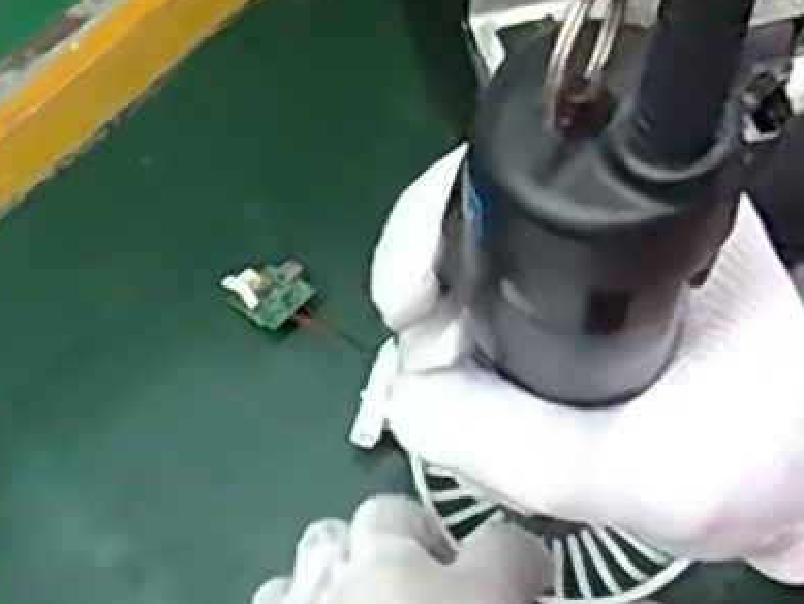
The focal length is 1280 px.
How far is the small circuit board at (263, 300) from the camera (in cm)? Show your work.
Edge pixels: (244, 267), (288, 328)
Actual size ≈ 2.5 cm
Apparent size = √((288 - 244)² + (328 - 267)²) = 75 px
Distance from the camera = focal length × actual size / apparent size = 1280 × 2.5 / 75 = 42.7 cm
